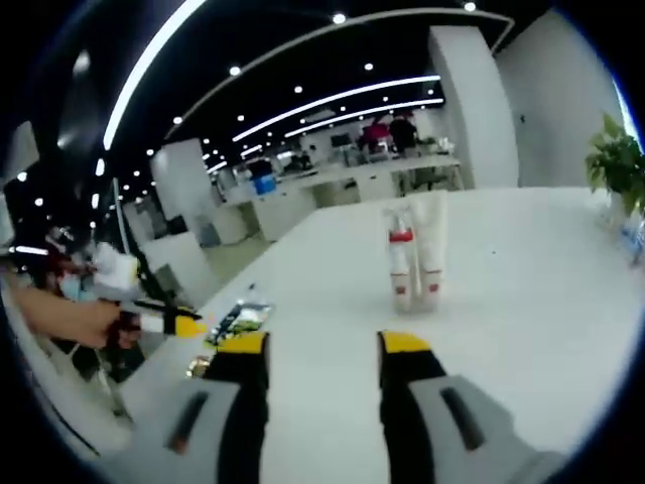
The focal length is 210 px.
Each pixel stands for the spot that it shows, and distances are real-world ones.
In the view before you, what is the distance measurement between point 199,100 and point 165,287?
3.022m

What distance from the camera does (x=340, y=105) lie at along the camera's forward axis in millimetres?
4405

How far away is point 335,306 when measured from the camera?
0.387 metres

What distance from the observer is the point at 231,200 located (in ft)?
11.106

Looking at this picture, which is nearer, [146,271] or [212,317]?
[212,317]

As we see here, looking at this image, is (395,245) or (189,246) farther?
(189,246)

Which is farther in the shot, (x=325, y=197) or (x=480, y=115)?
(x=325, y=197)

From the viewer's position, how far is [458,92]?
1.586m

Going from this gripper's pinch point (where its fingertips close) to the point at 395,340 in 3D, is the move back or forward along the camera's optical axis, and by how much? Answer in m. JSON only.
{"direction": "back", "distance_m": 0.036}

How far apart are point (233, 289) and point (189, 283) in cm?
155.8

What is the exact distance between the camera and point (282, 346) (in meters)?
0.318

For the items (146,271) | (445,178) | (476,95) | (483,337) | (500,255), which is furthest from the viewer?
(445,178)

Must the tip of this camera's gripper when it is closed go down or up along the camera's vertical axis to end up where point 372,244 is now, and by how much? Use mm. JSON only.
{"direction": "up", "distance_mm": 41}

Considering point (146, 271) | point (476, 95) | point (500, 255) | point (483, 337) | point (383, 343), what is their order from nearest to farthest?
point (383, 343) → point (483, 337) → point (500, 255) → point (146, 271) → point (476, 95)

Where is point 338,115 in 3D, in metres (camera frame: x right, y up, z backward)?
(0.352, 2.996, -4.470)

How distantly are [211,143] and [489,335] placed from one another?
6.012m

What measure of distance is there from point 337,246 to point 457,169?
7.042 feet

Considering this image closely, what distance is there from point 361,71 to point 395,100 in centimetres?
148.2

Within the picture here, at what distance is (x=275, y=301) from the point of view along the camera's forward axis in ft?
1.460

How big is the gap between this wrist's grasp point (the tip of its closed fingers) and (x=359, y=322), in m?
0.223

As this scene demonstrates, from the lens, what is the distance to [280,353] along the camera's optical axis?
0.303m

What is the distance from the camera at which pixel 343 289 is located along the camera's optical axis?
427 millimetres

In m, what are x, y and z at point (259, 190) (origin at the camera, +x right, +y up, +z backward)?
(-0.948, 0.732, -2.973)

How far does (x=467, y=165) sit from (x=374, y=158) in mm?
1587

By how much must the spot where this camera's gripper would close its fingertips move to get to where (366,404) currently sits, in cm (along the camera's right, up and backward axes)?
(4.0, -14.1, -6.3)

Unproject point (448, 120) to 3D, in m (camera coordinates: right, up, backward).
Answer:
(3.472, 3.294, -4.399)

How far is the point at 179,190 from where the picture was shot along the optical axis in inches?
142.33
